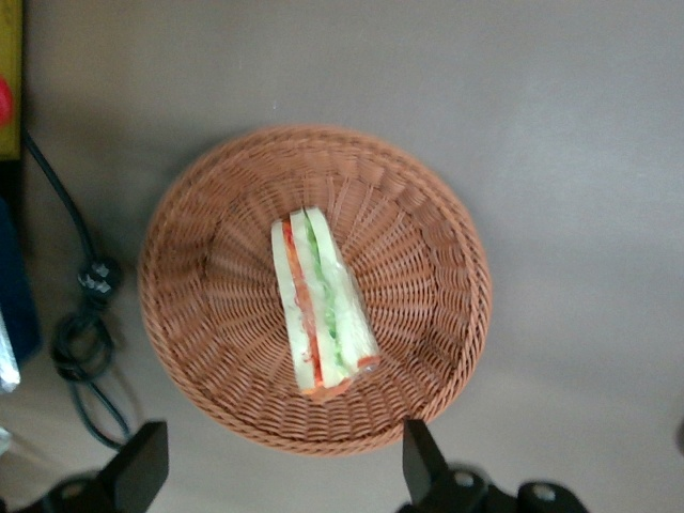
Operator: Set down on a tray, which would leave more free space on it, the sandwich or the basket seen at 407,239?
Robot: the sandwich
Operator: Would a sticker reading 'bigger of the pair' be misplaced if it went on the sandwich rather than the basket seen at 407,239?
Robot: yes
